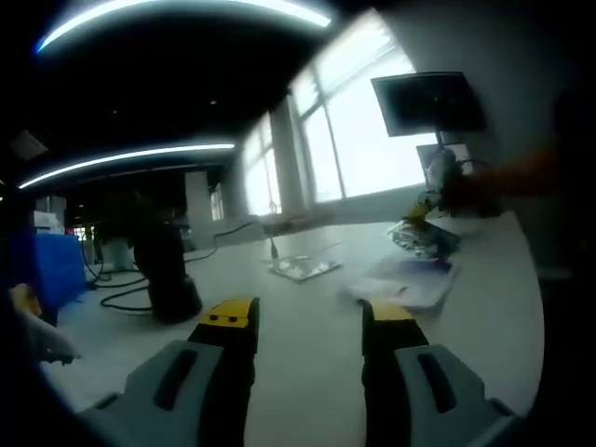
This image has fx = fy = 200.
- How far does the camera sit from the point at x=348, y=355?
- 0.153 metres.
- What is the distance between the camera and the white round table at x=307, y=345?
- 0.186 metres.
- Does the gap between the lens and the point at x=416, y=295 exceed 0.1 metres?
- Yes.
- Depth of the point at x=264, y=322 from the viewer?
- 0.262 metres.
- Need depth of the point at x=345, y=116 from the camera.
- 1.894 metres.
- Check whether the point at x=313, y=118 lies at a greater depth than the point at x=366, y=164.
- Yes.
